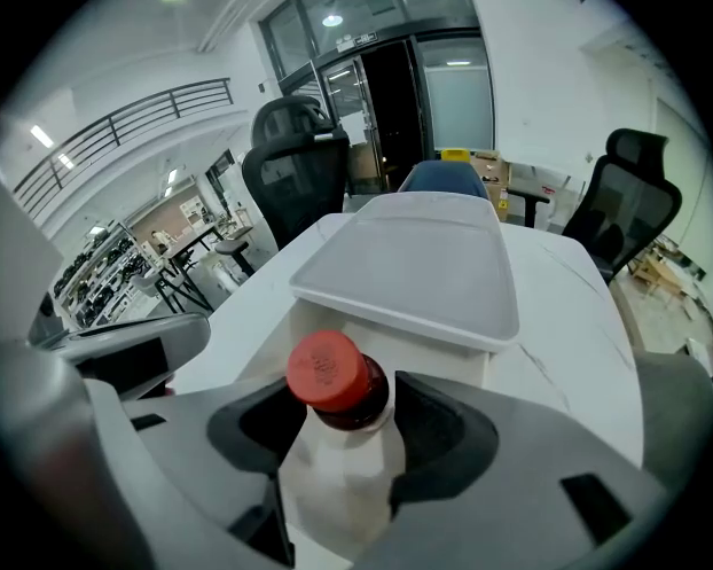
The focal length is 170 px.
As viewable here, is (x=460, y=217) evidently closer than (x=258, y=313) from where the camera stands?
Yes

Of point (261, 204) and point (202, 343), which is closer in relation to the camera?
point (202, 343)

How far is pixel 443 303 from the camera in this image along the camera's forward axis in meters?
0.115

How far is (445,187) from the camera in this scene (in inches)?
27.47

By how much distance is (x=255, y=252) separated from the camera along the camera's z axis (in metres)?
2.447

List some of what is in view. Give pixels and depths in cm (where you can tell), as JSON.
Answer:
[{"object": "red cap", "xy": [326, 371]}, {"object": "small white bottle", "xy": [330, 450], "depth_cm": 11.1}, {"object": "white box", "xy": [445, 335], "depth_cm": 10.0}]

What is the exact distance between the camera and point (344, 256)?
7.17 inches

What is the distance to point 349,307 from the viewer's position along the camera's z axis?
13.5 cm

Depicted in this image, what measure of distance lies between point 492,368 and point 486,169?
2479 mm

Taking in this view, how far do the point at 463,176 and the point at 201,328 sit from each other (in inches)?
38.60

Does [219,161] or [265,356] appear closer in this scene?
[265,356]

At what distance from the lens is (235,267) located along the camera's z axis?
7.108 ft

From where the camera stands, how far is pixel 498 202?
4.961 feet

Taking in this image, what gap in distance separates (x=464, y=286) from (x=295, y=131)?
62.6 cm

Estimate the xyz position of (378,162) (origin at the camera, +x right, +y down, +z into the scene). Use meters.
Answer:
(0.403, -2.153, 2.682)

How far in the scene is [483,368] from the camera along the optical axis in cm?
9.0

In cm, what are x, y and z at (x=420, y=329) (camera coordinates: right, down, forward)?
(4.2, 2.9, 10.8)

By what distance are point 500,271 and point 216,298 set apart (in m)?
2.573
